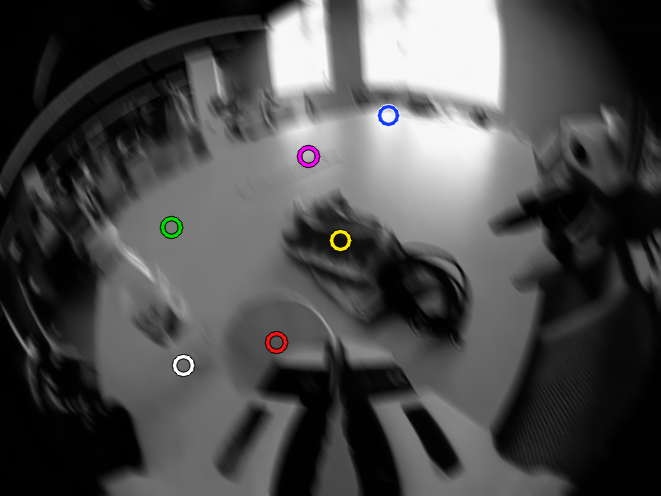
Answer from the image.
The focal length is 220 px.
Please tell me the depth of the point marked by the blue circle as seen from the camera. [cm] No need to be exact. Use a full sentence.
In camera coordinates, the point marked by the blue circle has a depth of 113 centimetres.
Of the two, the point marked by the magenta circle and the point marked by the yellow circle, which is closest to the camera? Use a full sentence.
In this photo, of the point marked by the magenta circle and the point marked by the yellow circle, the one closer to the camera is the point marked by the yellow circle.
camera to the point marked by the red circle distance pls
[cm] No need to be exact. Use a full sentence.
The distance from the camera to the point marked by the red circle is 11 centimetres.
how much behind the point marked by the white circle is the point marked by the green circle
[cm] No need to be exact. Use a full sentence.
The depth gap between the point marked by the white circle and the farther point marked by the green circle is 21 centimetres.
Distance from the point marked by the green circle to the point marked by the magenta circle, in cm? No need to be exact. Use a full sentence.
The direct distance between the point marked by the magenta circle and the point marked by the green circle works out to 42 centimetres.
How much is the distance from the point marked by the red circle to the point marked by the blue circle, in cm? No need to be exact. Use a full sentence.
The straight-line distance between the point marked by the red circle and the point marked by the blue circle is 137 centimetres.
